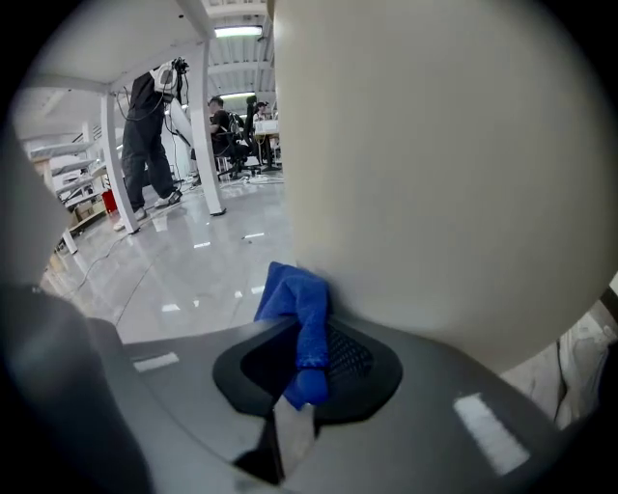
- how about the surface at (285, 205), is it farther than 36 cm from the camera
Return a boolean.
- True
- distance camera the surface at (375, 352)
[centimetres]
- The camera is 6 cm from the surface at (375, 352).
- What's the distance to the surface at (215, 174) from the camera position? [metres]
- It's 0.45 m away.
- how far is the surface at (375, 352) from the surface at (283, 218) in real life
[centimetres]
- Best guess: 44 cm.
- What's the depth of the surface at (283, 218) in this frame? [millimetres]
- I'd estimate 456 mm.
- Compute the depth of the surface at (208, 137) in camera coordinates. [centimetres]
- 37 cm.
